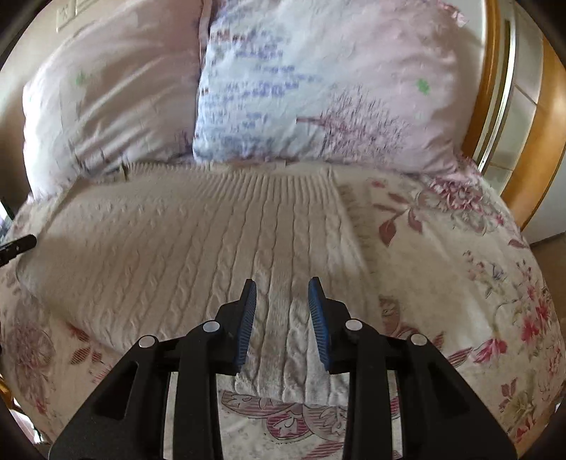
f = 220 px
(1) What's the camera's distance to pixel (156, 296) (inches)?
Solution: 5.5 inches
(2) What is the depth value of pixel (399, 270) (inches)?
Solution: 6.5 inches
(3) Say which is more distant from the camera: pixel (242, 275) or pixel (204, 224).
Solution: pixel (204, 224)
(4) Between pixel (177, 240) and pixel (167, 130), what's the distance (inches)?
Solution: 7.5 inches
